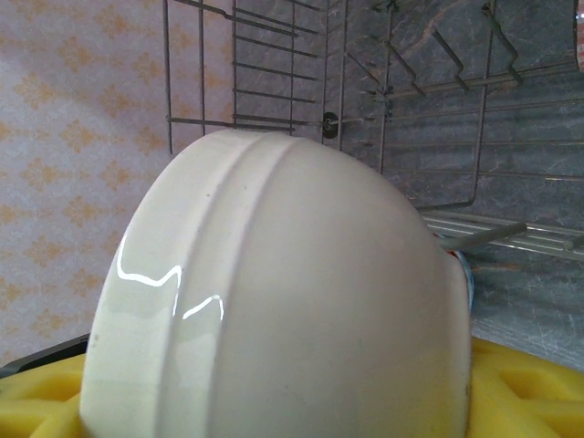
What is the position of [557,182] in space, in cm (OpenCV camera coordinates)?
(21.9, -2.8, 29.5)

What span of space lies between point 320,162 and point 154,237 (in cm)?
3.7

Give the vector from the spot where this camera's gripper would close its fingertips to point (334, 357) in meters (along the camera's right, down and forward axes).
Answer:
(0.006, -0.011, -0.033)

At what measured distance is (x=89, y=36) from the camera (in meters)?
0.640

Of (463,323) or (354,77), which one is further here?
(354,77)

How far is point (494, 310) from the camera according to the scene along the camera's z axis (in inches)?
13.49

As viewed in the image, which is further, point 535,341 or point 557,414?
point 535,341

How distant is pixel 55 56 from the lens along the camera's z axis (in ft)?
2.018

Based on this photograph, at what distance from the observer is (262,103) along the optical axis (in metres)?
0.655

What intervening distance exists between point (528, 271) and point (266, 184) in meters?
0.331

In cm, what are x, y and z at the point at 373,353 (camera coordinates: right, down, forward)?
(1.4, 2.4, 6.3)

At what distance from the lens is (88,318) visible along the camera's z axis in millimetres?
715

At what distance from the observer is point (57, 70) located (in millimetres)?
621

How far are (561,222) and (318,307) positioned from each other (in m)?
0.318

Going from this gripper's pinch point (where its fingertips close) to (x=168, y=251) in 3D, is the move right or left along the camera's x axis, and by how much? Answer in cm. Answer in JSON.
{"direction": "left", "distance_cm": 2.3}

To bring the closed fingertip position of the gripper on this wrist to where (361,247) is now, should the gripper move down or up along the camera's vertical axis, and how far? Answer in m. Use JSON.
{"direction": "up", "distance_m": 0.029}

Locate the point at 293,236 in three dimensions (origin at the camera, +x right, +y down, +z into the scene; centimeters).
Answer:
(0.0, 0.4, 6.5)

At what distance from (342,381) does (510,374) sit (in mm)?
35

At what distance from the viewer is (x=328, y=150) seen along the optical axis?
8.4cm

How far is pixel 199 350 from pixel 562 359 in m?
0.357

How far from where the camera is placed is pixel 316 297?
0.062 m

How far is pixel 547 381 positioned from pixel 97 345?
8.1 cm

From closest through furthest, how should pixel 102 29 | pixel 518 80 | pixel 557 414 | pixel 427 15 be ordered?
pixel 557 414 < pixel 518 80 < pixel 427 15 < pixel 102 29

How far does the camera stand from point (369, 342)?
0.063 m

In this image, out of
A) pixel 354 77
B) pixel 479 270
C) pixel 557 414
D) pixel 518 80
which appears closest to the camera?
pixel 557 414

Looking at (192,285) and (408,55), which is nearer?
(192,285)

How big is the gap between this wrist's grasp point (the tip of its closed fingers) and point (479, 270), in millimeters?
317
